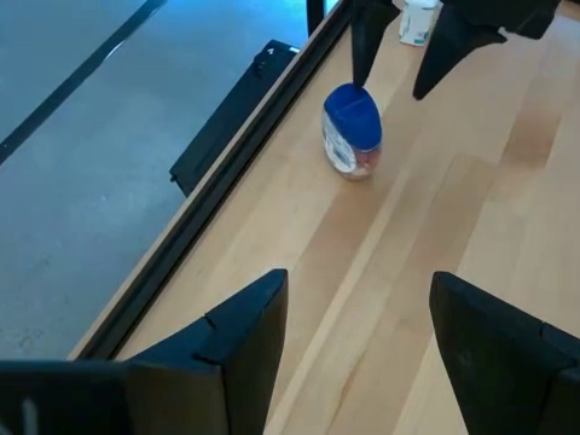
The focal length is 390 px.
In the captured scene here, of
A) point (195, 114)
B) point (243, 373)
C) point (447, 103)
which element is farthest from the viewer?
point (195, 114)

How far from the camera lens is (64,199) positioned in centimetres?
140.5

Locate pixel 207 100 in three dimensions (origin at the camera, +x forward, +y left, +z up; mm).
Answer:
(1568, 320, 456)

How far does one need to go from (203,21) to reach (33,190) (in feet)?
3.260

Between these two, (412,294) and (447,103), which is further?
(447,103)

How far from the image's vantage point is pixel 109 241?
1322mm

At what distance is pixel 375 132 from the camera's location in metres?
0.358

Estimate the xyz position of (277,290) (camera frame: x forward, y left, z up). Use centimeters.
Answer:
(9.0, 0.3, -1.7)

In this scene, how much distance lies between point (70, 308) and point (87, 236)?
0.238 metres

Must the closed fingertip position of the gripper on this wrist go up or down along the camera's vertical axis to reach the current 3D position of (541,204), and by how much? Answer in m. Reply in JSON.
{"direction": "up", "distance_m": 0.033}

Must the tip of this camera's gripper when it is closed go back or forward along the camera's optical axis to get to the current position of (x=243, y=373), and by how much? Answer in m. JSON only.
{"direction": "back", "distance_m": 0.040}

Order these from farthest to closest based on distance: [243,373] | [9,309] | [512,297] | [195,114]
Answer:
[195,114] → [9,309] → [512,297] → [243,373]

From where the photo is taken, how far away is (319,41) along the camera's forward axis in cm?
52.1

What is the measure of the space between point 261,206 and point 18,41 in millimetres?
1915

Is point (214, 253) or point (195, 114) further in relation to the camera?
point (195, 114)

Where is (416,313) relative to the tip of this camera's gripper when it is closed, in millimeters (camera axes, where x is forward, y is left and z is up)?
(249, -98, -70)

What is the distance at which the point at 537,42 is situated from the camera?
501 millimetres

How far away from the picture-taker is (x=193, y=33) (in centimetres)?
175.1

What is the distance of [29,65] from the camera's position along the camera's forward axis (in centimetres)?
171.2

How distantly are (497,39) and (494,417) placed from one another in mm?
312

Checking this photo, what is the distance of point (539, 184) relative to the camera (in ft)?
1.327

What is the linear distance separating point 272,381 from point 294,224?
0.324 meters

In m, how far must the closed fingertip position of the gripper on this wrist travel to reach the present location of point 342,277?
0.277

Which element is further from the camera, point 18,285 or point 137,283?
point 18,285

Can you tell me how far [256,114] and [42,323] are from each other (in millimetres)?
1100

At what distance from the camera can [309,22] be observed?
0.608 m

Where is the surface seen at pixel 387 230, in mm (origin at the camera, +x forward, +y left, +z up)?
(398, -101, -13)
